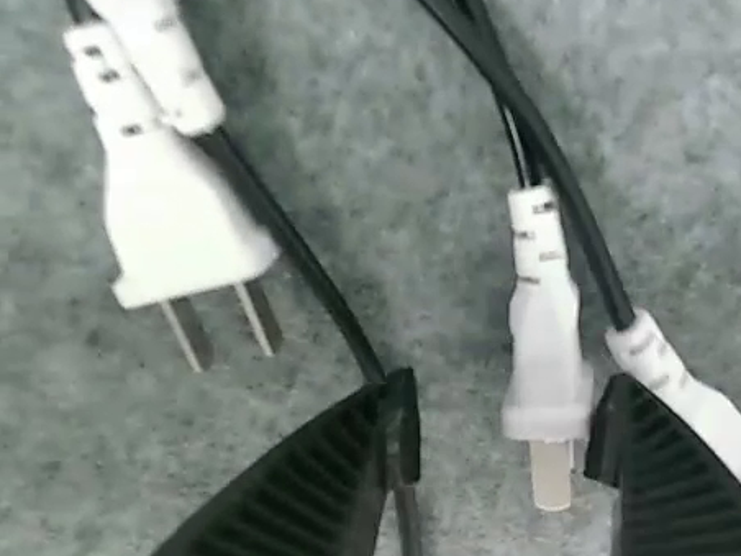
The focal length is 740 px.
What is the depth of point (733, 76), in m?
0.124
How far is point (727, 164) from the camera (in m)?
0.130
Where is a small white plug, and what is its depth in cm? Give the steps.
Position in the image: (548, 407)
Edges: (544, 509), (553, 194)
Size in pixels = √((553 − 544)² + (509 − 194)²) = 315 px
Physical size ≈ 5.7 cm
Distance = focal length × physical size / size in pixels = 740 × 5.7 / 315 = 13.4 cm
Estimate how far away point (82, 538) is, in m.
0.151
